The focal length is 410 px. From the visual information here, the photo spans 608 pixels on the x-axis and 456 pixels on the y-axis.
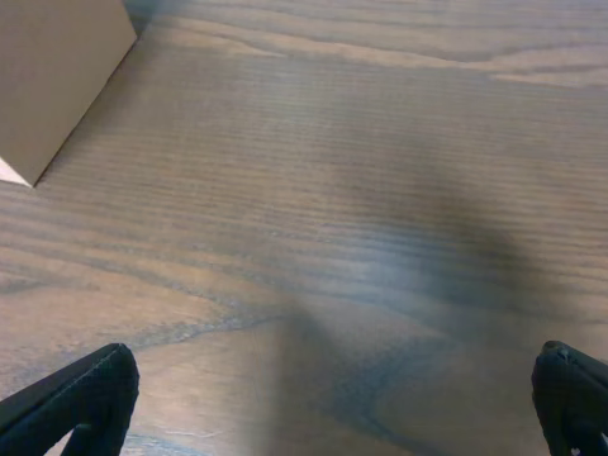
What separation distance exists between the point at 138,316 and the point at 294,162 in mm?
113

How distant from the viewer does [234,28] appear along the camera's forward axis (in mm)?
300

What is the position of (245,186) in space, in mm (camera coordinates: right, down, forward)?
(-32, -23, 229)

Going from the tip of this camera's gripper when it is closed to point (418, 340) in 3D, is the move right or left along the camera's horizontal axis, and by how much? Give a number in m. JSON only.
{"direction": "right", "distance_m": 0.046}

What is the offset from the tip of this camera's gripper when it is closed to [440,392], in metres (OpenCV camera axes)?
(0.052, 0.036, 0.078)

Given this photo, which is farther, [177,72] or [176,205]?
[177,72]

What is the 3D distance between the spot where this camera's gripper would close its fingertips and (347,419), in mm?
88

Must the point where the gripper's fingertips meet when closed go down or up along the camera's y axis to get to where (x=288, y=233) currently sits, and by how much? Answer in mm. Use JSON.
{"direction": "up", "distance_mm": 31}

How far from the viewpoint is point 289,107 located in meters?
0.26

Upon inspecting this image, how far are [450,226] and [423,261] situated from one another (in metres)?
0.03

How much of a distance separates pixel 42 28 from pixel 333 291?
199 millimetres

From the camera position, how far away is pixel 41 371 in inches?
7.31

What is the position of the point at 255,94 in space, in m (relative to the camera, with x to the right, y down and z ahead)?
(-0.031, -0.085, 0.265)

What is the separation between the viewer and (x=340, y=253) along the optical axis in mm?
207

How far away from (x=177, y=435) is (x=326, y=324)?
0.08m

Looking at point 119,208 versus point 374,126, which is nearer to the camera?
point 119,208

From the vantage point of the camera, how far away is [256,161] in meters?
0.24

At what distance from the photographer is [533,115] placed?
24.7cm

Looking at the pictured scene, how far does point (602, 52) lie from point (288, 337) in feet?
0.95

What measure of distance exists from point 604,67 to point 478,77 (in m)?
0.09

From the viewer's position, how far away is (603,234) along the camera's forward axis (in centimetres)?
20.4

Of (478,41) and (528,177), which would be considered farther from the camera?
(478,41)

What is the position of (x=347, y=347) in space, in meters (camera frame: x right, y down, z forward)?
(0.020, 0.054, 0.184)

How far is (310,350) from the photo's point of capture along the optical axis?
0.18m

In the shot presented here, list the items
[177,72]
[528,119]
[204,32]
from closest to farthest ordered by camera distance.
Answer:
[528,119], [177,72], [204,32]

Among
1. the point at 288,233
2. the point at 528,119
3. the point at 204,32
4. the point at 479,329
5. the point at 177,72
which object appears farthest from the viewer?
the point at 204,32

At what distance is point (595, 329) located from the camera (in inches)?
7.11
